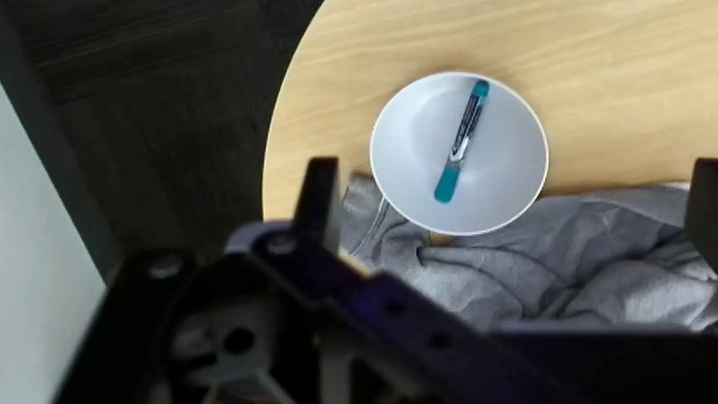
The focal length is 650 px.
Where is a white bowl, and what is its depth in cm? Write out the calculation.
Pixel: (418, 118)
Edge pixels: (370, 153), (548, 153)
Size in pixels = 548 - 370 = 178 px
True size ≈ 17.3 cm
Distance from the camera = focal length · true size / size in pixels = 650 · 17.3 / 178 = 63.2 cm
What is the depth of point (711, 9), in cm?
60.0
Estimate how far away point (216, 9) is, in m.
1.44
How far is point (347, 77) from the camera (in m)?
0.67
